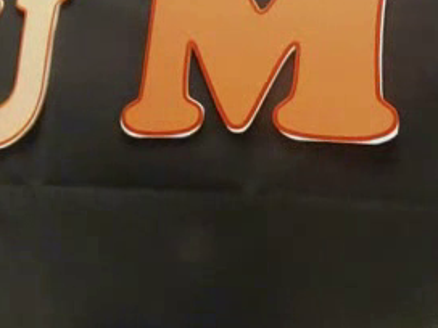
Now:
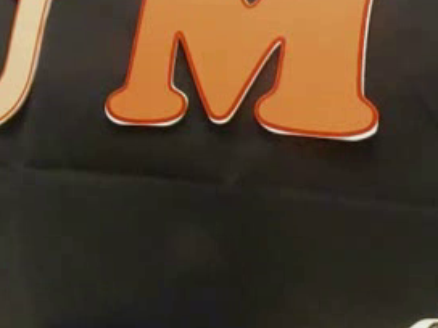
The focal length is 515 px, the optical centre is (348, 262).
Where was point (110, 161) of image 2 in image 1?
[128, 175]
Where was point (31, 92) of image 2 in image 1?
[44, 108]
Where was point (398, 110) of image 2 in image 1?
[418, 111]
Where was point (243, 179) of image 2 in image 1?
[264, 187]
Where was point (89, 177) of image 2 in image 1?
[107, 191]
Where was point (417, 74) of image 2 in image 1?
[435, 74]
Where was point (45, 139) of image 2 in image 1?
[61, 154]
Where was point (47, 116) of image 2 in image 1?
[61, 131]
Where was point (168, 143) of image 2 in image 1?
[186, 154]
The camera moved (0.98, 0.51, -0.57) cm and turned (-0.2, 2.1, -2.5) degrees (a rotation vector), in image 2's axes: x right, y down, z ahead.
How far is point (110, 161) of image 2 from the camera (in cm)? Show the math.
Match in image 1: (128, 175)
Lens distortion: too large to triangulate
Depth ≈ 63.3 cm
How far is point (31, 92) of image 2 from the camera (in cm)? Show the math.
Match in image 1: (44, 108)
Lens distortion: too large to triangulate
Depth ≈ 61.9 cm
